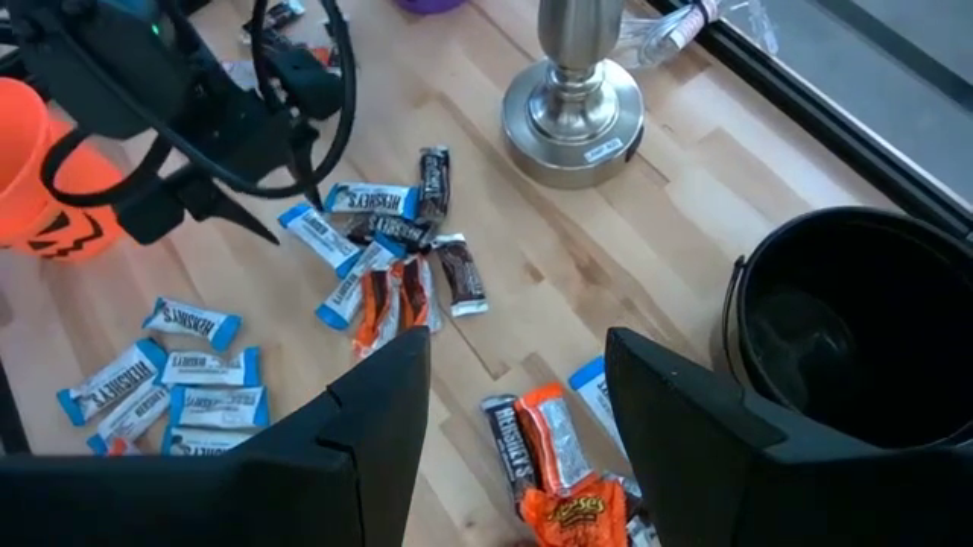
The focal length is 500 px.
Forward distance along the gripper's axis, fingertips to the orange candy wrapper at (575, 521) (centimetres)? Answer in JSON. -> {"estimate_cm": 16.5}
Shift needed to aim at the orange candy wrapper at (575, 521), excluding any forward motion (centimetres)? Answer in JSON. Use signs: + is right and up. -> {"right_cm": 5.2, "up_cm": -22.9}
